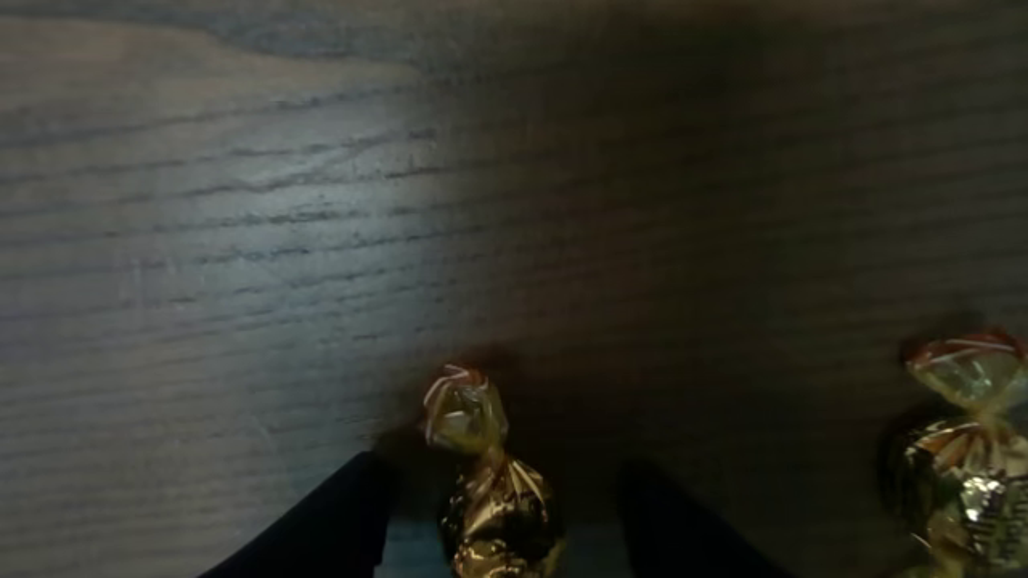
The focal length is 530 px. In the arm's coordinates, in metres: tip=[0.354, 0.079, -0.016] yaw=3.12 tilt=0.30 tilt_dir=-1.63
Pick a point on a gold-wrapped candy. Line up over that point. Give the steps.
Gold-wrapped candy: at (489, 480)
Where the gripper would land: (513, 455)
Error right in the image ≈ -0.004 m
Error up in the image ≈ 0.003 m
Image right, in the arm's axes = (cos(yaw), sin(yaw)) = (cos(3.12), sin(3.12)) = (-1.000, 0.022)
Image up, in the arm's axes = (-sin(yaw), cos(yaw)) = (-0.022, -1.000)
Move = error right × image right + error up × image up = -0.004 × (-1.000, 0.022) + 0.003 × (-0.022, -1.000) = (0.004, -0.003) m
New position = tip + move = (0.354, 0.079) + (0.004, -0.003) = (0.358, 0.076) m
Distance to move = √(0.004² + (-0.003)²) = 0.005 m
Lined up before moving (within 0.02 m)? 0.005 < 0.02, so yes
